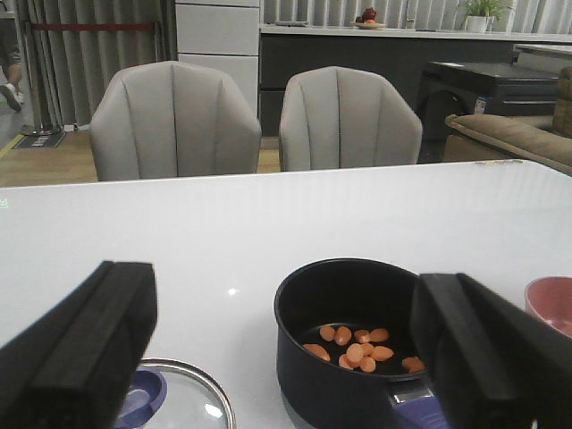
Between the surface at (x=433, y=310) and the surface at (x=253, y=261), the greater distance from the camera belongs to the surface at (x=253, y=261).
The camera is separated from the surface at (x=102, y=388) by 3.0 inches.
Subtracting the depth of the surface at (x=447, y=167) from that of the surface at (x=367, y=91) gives 13.2 inches.
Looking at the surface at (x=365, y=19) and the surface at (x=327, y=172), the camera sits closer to the surface at (x=327, y=172).
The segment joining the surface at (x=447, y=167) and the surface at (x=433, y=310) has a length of 40.0 inches.
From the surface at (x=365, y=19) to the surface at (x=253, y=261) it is 108.6 inches.
